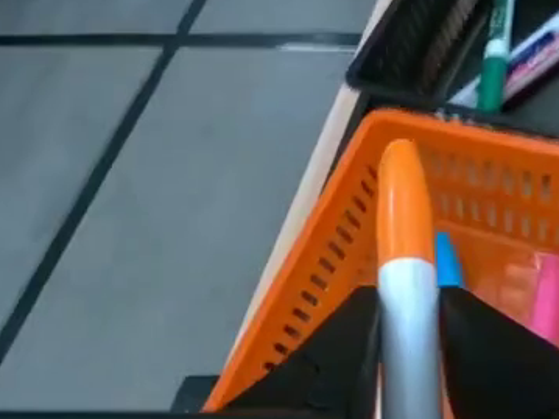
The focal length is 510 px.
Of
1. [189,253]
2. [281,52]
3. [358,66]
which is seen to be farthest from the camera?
[281,52]

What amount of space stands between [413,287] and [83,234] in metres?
1.686

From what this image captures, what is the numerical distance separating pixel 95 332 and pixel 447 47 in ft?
4.543

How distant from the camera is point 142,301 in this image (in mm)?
1422

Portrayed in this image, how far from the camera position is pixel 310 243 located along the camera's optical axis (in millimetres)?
183

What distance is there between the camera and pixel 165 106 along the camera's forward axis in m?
1.802

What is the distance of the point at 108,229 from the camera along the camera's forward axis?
1.623m

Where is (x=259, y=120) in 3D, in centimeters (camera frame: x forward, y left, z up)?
(156.3, 5.4, 26.7)

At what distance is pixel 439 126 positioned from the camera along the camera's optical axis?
17.6 cm

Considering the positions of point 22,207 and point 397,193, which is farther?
point 22,207

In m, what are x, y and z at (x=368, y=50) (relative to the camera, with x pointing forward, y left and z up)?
(0.217, -0.039, 0.069)

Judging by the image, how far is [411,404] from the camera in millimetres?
86

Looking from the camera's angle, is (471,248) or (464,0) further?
(464,0)

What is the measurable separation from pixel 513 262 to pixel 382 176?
0.327ft

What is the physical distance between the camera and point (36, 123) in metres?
2.104

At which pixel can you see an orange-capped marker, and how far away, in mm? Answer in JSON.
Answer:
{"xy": [407, 290], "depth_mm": 97}

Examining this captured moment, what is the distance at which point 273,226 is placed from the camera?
1342mm

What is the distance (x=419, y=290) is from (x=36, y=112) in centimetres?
229.7
